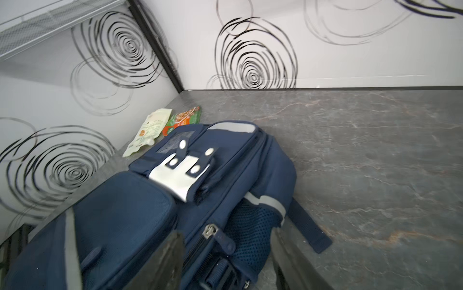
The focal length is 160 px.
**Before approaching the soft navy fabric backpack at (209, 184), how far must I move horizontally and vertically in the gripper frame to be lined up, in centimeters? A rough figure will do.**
Left 2 cm, down 4 cm.

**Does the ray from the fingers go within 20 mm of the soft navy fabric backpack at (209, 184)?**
No.

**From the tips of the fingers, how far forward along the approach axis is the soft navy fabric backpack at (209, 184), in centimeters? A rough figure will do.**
9 cm.

